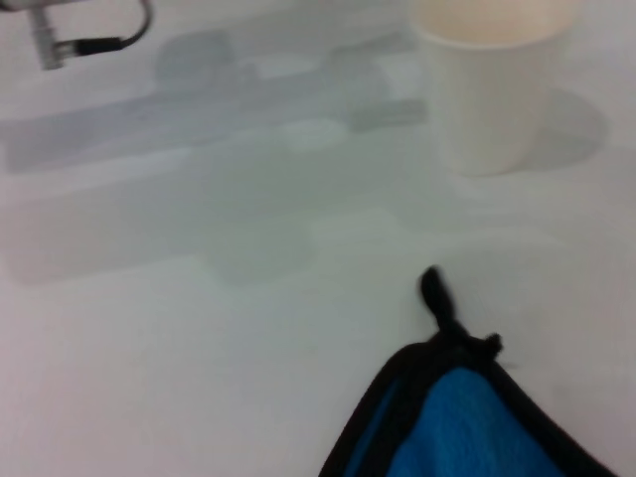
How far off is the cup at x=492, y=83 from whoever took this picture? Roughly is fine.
11 inches or so.
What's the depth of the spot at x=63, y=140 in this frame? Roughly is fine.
It's about 16 inches away.
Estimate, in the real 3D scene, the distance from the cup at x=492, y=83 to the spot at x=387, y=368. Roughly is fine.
They're about 5 inches apart.
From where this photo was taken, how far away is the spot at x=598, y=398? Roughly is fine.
The camera is 10 inches from the spot at x=598, y=398.
